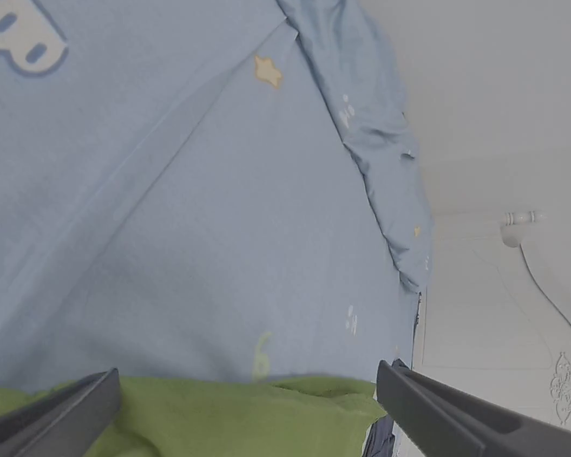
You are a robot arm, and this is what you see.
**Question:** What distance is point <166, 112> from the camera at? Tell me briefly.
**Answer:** Looks like 130 millimetres.

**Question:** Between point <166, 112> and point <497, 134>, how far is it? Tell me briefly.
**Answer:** Approximately 1757 millimetres.

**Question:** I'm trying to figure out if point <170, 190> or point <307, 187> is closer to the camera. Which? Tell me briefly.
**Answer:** Point <170, 190>, I think.

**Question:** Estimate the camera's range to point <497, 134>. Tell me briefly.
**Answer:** Roughly 1309 millimetres.

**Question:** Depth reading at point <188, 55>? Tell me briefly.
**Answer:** Approximately 146 millimetres.

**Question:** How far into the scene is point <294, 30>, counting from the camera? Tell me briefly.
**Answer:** Roughly 291 millimetres.

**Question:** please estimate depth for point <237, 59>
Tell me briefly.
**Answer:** Estimated at 188 millimetres.

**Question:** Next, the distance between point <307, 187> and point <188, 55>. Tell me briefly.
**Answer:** Around 160 millimetres.

